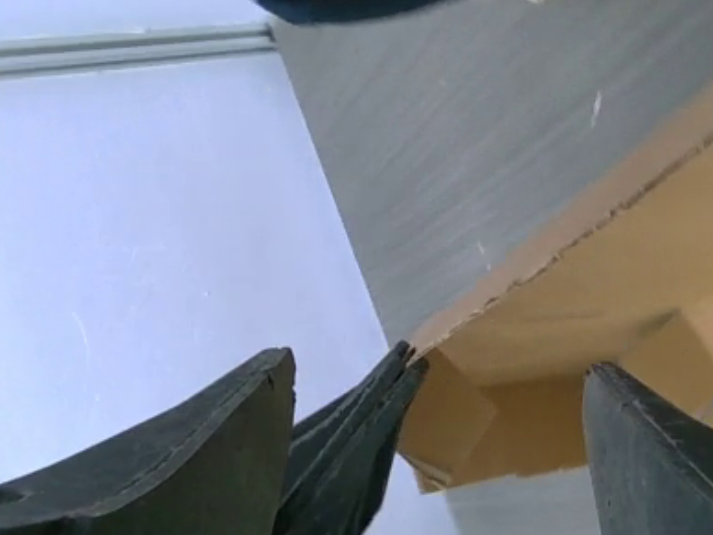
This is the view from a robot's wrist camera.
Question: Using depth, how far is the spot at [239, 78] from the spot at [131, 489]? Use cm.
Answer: 91.1 centimeters

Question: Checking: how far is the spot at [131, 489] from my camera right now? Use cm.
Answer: 8.3 centimeters

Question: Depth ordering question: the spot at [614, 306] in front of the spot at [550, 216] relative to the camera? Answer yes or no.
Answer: yes

